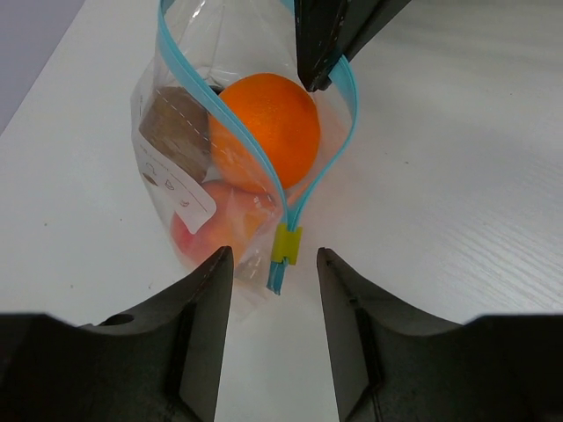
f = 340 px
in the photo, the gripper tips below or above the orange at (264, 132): below
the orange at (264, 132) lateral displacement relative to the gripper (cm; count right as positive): -1
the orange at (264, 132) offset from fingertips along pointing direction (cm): 8
